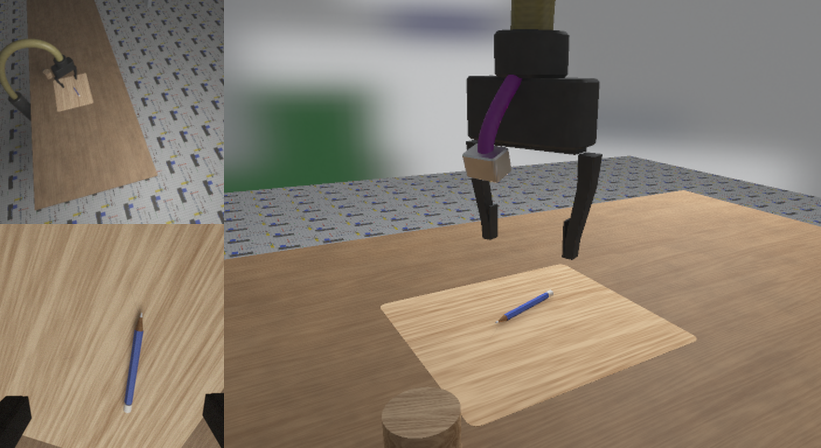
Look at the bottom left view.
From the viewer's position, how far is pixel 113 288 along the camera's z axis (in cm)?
16.9

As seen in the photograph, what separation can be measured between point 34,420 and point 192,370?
0.168 metres

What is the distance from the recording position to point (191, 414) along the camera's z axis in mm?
209

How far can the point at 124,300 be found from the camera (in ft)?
0.565

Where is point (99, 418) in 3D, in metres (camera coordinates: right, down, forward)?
(-0.013, 0.087, 0.213)

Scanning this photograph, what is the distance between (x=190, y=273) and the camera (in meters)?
0.163

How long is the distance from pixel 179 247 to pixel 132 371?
112 mm

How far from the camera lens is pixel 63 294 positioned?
0.172m

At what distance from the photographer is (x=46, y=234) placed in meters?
0.158

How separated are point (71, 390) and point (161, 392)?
89 mm

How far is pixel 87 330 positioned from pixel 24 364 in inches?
2.70

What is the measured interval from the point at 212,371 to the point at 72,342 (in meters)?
0.136

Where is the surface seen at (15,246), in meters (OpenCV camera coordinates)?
(-0.074, -0.069, 0.161)

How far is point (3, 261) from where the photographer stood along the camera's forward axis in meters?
0.165

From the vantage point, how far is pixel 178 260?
0.526ft

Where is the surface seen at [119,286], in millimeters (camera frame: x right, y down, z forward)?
(6, -41, 168)

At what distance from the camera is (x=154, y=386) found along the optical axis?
7.84 inches
